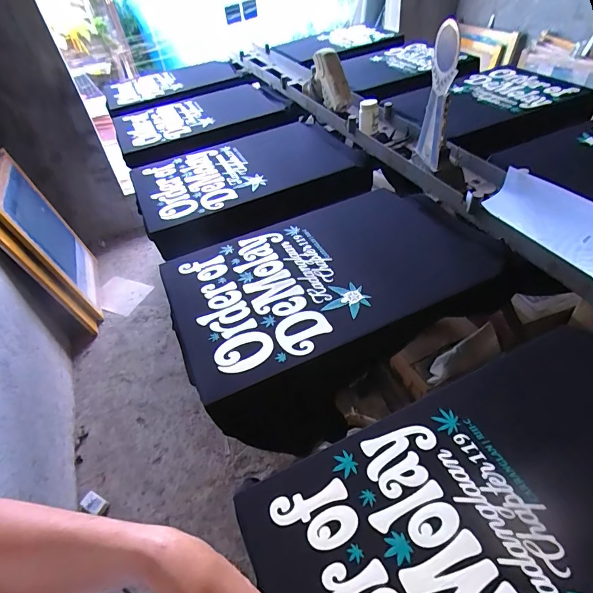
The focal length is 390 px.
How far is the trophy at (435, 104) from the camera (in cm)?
96.2
